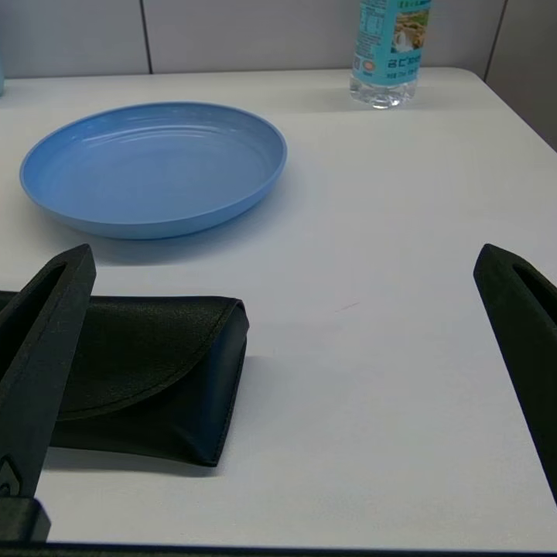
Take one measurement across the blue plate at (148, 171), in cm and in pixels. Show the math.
Physical size ≈ 19.4 cm
Edges: (22, 184), (285, 158)
Size in the image = √((285 - 22)² + (184 - 158)²) = 264 px
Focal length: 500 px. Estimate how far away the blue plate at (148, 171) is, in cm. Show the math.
Distance from the camera = focal length × physical size / size in the image = 500 × 19.4 / 264 = 36.7 cm
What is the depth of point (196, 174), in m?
0.395
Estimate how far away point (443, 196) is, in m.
0.362
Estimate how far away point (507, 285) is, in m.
0.111
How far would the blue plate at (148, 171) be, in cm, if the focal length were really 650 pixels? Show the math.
Distance from the camera = focal length × physical size / size in the image = 650 × 19.4 / 264 = 47.8 cm
